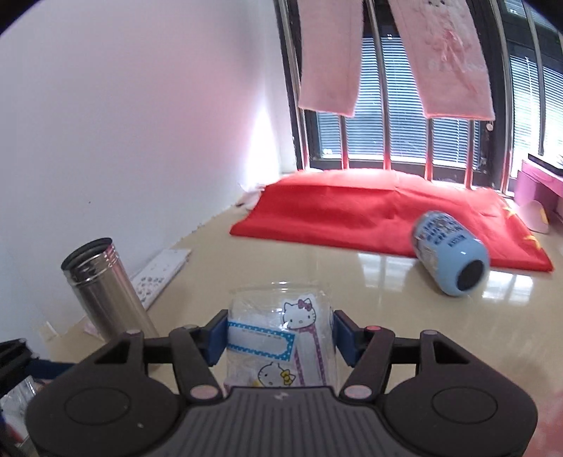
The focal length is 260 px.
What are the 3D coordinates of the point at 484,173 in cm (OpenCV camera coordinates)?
(64.2, -25.5, 62.8)

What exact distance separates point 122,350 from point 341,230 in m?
0.43

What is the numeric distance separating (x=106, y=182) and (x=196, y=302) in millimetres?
260

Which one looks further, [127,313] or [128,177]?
[128,177]

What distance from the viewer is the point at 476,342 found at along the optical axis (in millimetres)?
216

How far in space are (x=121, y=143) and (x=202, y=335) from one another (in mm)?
429

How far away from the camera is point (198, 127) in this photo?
0.54 m

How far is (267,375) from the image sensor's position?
0.351 feet

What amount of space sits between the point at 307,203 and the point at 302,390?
1.686ft

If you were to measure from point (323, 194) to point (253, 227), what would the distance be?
172mm

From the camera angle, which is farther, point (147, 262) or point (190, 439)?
point (147, 262)

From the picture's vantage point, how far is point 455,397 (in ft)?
0.15

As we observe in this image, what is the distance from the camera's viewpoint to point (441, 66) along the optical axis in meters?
0.42

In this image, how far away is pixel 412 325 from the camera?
260 mm

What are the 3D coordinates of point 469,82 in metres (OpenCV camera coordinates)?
(0.442, -0.410, 0.404)

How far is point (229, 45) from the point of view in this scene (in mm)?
558

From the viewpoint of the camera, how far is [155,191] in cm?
46.0

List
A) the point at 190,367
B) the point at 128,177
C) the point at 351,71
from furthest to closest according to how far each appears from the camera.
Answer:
the point at 351,71 > the point at 128,177 > the point at 190,367

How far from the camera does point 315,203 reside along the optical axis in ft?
1.78

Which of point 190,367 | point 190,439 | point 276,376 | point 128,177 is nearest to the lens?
point 190,439

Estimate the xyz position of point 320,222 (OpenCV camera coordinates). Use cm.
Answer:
(6.6, -5.9, 50.3)

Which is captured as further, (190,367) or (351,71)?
(351,71)

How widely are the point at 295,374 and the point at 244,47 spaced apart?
0.88 metres
